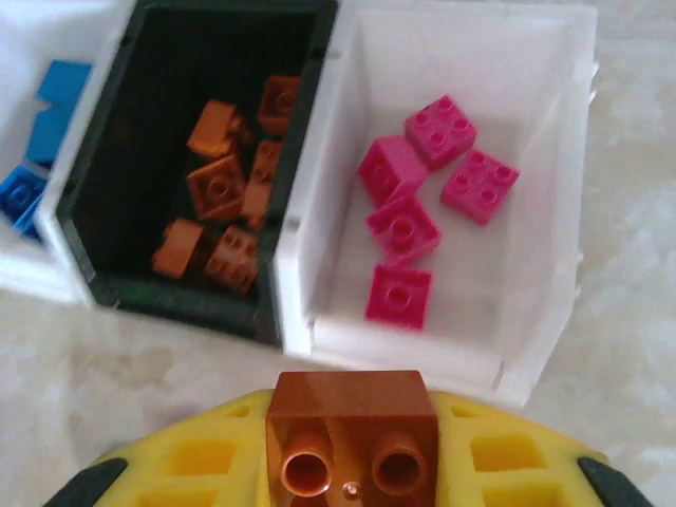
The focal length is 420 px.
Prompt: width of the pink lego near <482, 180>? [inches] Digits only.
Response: 1.2

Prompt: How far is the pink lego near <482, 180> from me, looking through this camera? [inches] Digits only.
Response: 9.2

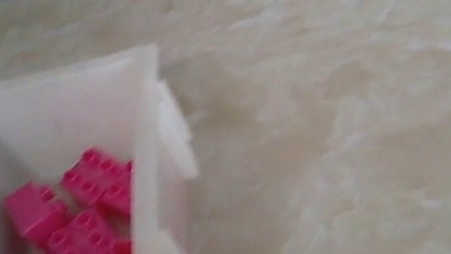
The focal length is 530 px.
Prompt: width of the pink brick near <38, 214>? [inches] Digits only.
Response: 1.1

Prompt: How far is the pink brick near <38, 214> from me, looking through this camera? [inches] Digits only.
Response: 11.3

